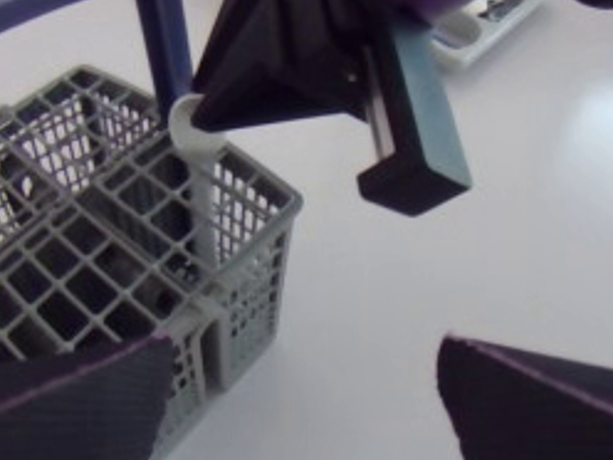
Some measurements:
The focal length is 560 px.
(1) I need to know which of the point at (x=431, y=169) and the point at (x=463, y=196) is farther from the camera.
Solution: point at (x=463, y=196)
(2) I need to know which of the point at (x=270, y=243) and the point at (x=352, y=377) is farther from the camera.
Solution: point at (x=352, y=377)
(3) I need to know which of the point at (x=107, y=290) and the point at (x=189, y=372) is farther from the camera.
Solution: point at (x=189, y=372)
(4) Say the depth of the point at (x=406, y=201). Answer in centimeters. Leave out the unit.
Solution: 13.3
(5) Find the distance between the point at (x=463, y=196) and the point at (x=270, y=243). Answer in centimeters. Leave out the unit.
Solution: 22.5
